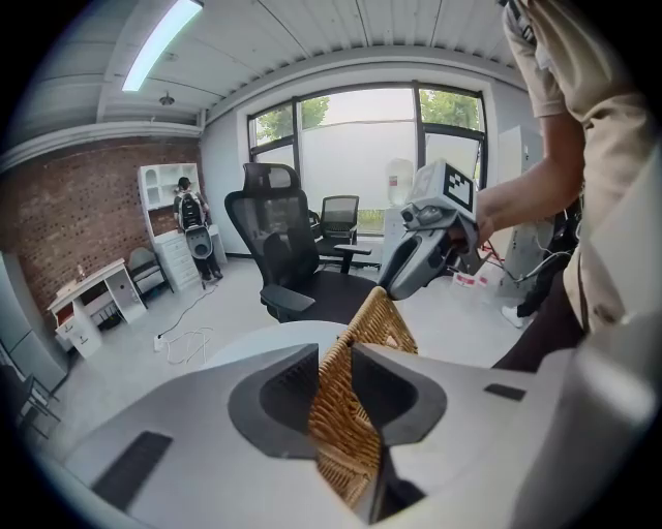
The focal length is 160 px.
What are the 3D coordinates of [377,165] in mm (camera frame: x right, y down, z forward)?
(611, -1368, 1868)

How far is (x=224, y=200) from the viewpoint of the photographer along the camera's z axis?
1.934ft

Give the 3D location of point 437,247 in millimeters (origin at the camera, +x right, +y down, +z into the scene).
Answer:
(126, -22, 166)

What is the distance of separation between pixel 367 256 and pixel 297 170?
169.3 centimetres

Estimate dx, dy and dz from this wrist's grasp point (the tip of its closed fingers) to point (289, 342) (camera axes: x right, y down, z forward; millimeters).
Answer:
(-111, 131, 231)

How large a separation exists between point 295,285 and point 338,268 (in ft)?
4.534

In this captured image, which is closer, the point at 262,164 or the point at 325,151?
the point at 262,164

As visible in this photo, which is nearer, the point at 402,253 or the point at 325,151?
the point at 402,253

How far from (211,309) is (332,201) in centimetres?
194.3

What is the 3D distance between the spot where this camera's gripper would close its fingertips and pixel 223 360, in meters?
0.356

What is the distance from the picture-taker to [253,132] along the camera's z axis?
6.719ft

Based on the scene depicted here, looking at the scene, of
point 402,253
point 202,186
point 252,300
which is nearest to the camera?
point 402,253

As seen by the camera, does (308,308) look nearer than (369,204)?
Yes

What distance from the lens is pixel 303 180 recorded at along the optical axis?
2.239 metres

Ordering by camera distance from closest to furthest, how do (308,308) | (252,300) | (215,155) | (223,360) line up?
(223,360) → (308,308) → (252,300) → (215,155)

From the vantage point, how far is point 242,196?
647 millimetres

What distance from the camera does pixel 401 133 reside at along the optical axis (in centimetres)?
157.8

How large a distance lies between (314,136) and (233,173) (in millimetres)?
1490

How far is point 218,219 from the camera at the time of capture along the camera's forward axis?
8.642 ft

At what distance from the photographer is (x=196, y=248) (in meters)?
1.871

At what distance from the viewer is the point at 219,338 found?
3.622ft

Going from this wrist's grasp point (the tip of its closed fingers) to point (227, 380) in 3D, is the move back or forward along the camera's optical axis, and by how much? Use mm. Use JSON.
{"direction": "back", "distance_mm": 61}

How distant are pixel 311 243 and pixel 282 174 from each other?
1.551ft

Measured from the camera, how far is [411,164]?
4.354 ft

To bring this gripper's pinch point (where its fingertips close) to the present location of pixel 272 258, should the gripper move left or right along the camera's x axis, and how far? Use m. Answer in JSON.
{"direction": "left", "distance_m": 0.317}

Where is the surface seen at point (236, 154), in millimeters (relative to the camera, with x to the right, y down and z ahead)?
(-1585, -1839, 1997)
